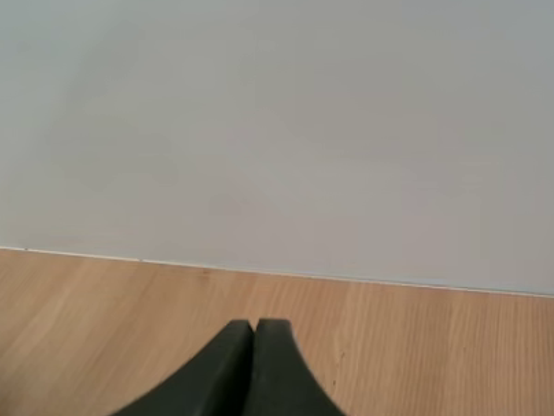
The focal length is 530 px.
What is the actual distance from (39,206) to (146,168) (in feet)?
0.475

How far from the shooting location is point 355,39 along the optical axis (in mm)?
304

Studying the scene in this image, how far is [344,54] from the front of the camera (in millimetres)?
313

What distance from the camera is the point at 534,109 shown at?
0.970ft

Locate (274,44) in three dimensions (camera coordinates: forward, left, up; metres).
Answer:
(0.324, 0.001, 0.100)

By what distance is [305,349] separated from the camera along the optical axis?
0.392 meters

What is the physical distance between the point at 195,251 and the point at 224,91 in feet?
0.566

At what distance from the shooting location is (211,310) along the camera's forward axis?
443mm

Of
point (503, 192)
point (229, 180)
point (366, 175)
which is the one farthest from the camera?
point (229, 180)

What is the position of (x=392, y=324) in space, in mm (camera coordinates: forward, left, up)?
(393, -87, -87)

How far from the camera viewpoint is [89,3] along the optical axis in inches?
13.73

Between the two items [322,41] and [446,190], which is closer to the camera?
[322,41]

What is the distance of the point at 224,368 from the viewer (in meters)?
0.090

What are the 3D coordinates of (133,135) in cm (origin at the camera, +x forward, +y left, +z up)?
(41.1, 10.8, 5.5)

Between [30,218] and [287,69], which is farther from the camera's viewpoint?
[30,218]

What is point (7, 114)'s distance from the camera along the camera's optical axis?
0.442 meters

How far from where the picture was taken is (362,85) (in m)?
0.322

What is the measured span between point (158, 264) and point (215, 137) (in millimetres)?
170

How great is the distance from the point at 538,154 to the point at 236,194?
218 millimetres

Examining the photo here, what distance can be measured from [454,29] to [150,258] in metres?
0.344

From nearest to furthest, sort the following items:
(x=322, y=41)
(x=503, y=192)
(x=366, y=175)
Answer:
(x=322, y=41) < (x=503, y=192) < (x=366, y=175)

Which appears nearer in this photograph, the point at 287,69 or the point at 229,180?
the point at 287,69

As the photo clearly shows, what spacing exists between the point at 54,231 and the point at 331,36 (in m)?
0.353
